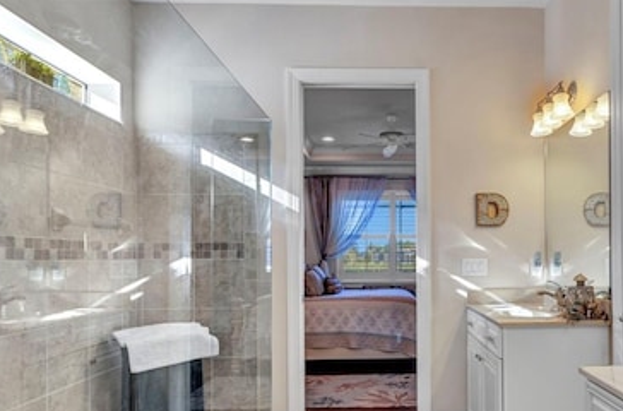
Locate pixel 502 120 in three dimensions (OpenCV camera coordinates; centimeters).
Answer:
(127, -56, 299)

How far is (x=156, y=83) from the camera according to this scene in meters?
2.36

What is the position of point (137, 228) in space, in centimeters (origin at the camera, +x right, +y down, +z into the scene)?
(-75, 11, 228)

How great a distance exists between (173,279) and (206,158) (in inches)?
23.8

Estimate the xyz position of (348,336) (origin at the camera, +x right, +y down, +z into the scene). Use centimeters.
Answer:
(38, 130, 456)

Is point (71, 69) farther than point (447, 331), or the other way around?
point (447, 331)

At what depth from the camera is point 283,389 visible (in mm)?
3012

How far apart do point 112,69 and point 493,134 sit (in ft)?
7.12

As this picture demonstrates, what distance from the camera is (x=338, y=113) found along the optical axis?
17.1 ft

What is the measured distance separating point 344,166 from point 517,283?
448 centimetres

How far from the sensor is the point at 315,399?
3.64 m

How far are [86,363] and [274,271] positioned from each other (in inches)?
47.7

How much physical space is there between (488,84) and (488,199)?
2.51 feet

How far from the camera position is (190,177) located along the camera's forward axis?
2375mm

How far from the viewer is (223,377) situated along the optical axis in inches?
97.0

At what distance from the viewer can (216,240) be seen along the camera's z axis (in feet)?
8.05

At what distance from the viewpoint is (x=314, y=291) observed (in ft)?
17.3

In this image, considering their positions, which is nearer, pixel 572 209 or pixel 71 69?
pixel 71 69

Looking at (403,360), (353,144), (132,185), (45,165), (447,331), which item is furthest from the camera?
(353,144)

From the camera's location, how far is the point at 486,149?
2980 millimetres

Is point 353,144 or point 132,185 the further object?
point 353,144

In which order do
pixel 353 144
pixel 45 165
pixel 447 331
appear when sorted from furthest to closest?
pixel 353 144, pixel 447 331, pixel 45 165

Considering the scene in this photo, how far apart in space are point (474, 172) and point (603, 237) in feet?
3.43
